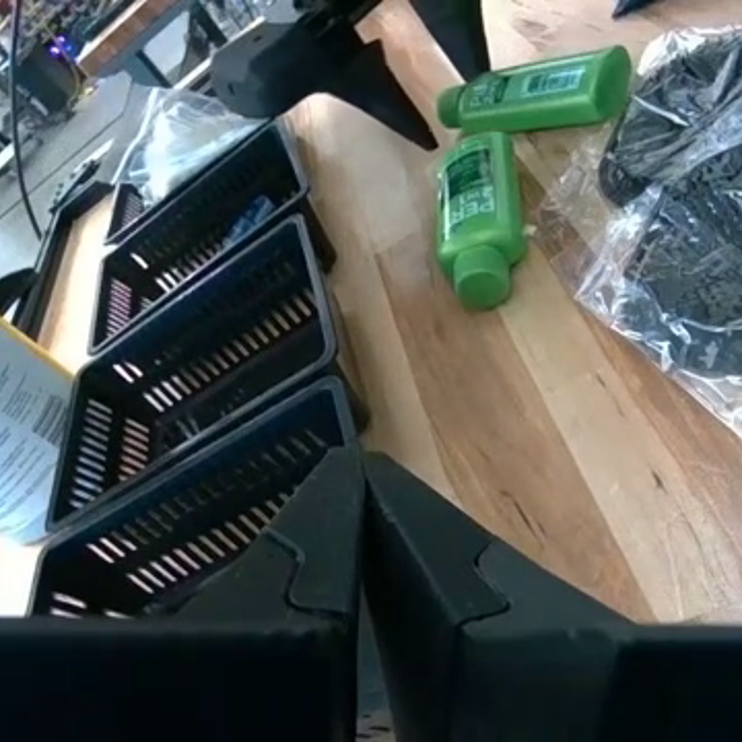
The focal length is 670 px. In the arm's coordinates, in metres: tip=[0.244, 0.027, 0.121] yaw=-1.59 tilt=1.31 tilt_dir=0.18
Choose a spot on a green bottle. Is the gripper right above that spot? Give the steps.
Green bottle: pixel (569, 91)
Spot straight below the gripper: (615, 736)
Offset right in the picture ≈ 0.089 m, after correcting for the viewing angle (in raw pixels, the point is left of the landing spot)
Offset up in the picture ≈ 0.255 m
Picture right, in the arm's axes = (cos(yaw), sin(yaw)) = (cos(-1.59), sin(-1.59)) = (-0.019, -1.000)
Picture up, in the arm's axes = (-sin(yaw), cos(yaw)) = (1.000, -0.019)
Move = offset right × picture right + offset up × picture up = 0.089 × (-0.019, -1.000) + 0.255 × (1.000, -0.019) = (0.253, -0.094) m
Goal = tip + move = (0.244, 0.027) + (0.253, -0.094) = (0.497, -0.067) m
Length of the move = √(0.253² + (-0.094)²) = 0.270 m
Lined up (within 0.02 m)? 0.270 ≥ 0.02, so no
